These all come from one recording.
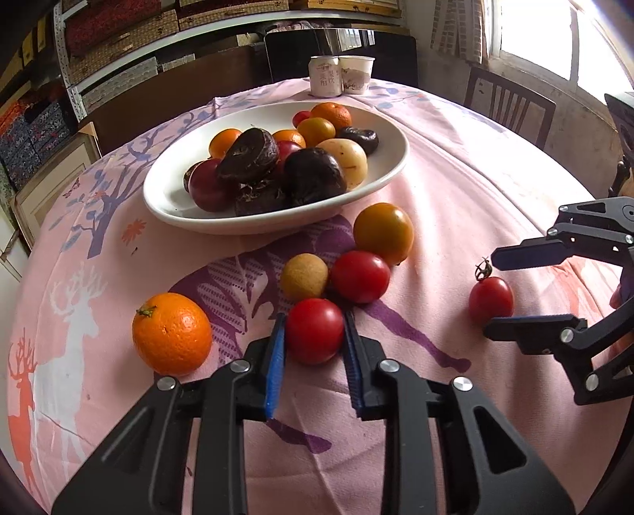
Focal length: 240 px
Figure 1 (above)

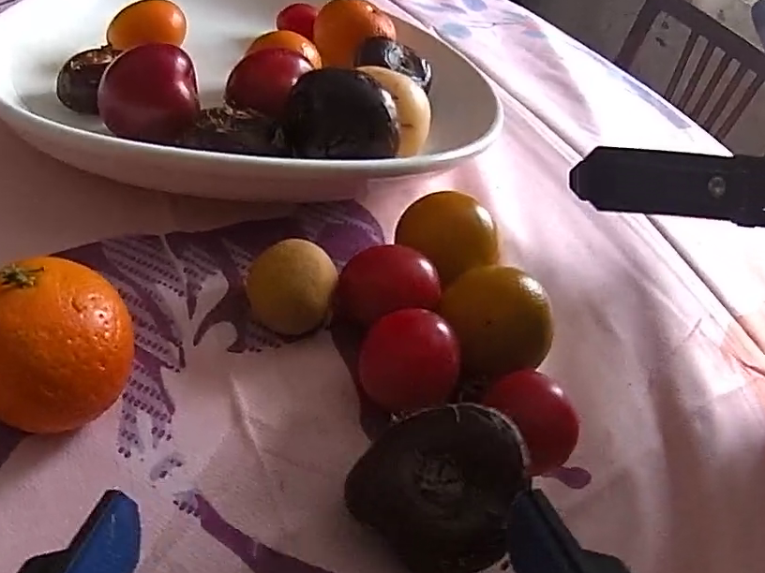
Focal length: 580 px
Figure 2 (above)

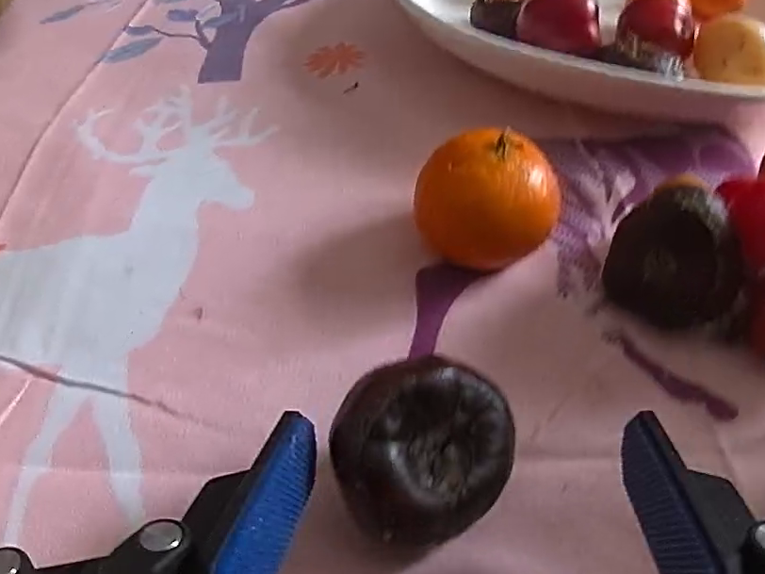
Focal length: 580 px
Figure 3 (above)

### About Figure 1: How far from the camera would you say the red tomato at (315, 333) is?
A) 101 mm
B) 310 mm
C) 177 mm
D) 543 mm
A) 101 mm

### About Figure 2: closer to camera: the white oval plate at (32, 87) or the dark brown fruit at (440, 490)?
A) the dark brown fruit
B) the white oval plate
A) the dark brown fruit

